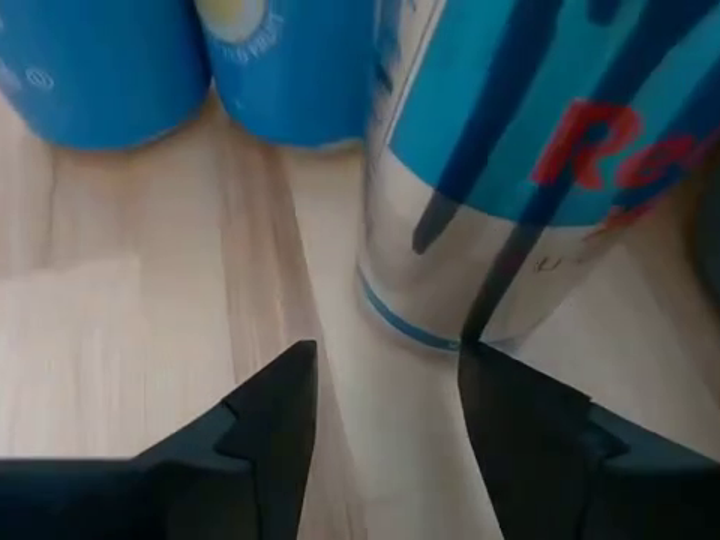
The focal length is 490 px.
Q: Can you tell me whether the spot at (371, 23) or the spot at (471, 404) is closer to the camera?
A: The spot at (471, 404).
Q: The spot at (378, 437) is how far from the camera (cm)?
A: 11.6 centimetres.
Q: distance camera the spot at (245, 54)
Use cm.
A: 12.8 centimetres.
